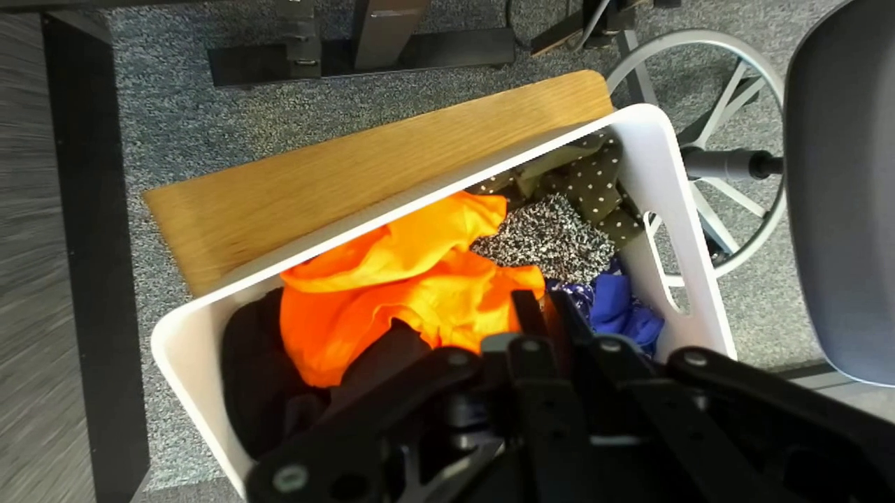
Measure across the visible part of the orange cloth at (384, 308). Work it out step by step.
Real size ≈ 18.7 cm
Opposite edges: (288, 353), (490, 261)
Size in the image = sqrt((490 - 288)^2 + (353 - 261)^2) = 222 px
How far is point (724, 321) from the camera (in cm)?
41.0
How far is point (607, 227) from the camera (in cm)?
45.6
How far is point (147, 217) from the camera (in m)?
1.096
